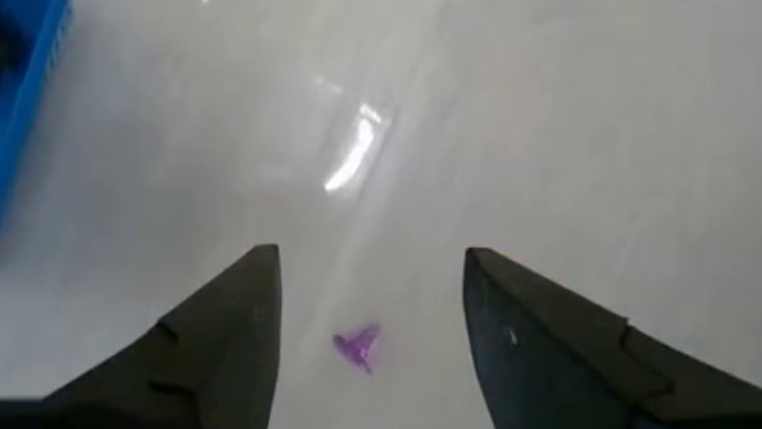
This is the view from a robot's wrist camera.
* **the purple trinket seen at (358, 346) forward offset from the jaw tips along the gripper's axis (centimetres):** 14.2
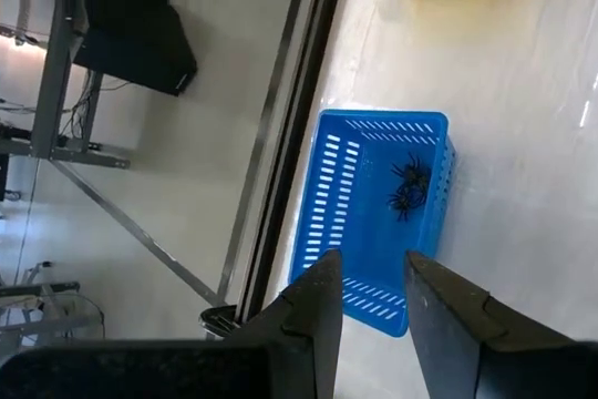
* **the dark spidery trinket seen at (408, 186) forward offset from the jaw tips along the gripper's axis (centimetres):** 19.0
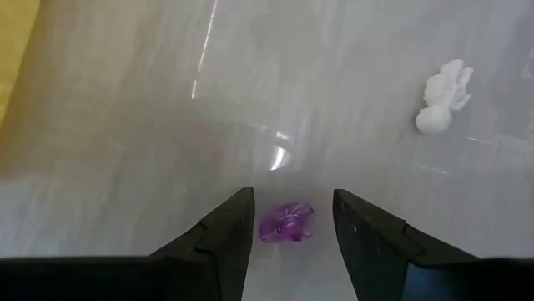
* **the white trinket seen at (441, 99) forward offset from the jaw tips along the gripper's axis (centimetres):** 2.3
